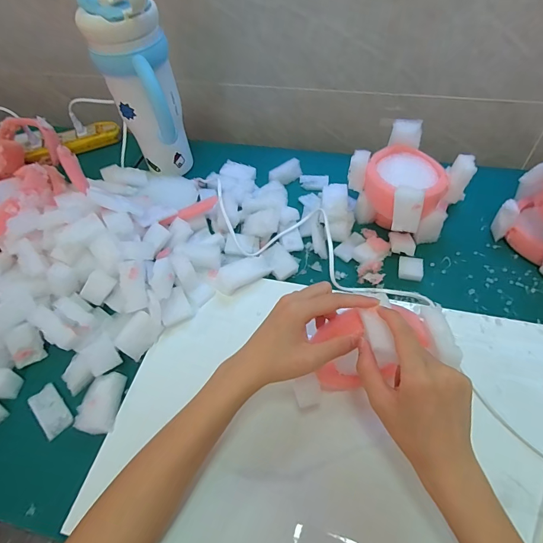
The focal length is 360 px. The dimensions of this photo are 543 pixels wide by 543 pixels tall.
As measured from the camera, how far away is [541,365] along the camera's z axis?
38.4cm

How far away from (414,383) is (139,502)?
0.229 m

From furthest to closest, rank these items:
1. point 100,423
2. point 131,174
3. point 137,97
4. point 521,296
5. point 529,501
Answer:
point 131,174 > point 137,97 > point 521,296 > point 100,423 > point 529,501

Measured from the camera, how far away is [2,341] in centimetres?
42.1

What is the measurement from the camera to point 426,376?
259 mm

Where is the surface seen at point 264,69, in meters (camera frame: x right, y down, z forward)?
(-0.014, -0.387, 0.677)

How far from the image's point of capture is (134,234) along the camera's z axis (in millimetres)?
471

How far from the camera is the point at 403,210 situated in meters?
0.418

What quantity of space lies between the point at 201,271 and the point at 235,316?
7.1cm

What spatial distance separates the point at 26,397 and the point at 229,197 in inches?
13.61

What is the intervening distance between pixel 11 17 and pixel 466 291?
1065mm

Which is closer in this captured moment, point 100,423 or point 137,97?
point 100,423

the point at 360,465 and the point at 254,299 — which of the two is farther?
the point at 254,299

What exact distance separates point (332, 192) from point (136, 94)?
310 mm

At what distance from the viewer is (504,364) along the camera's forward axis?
387 mm

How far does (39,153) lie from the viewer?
67.4 cm

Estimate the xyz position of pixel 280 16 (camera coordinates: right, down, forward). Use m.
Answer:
(0.014, -0.433, 0.594)

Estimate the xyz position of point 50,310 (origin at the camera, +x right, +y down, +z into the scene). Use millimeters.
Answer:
(-265, 46, 442)

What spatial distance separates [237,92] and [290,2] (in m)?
0.197

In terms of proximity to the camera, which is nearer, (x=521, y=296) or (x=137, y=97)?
(x=521, y=296)

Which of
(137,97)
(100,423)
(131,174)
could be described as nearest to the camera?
(100,423)

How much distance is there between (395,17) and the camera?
546 millimetres

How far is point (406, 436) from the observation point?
0.892 ft
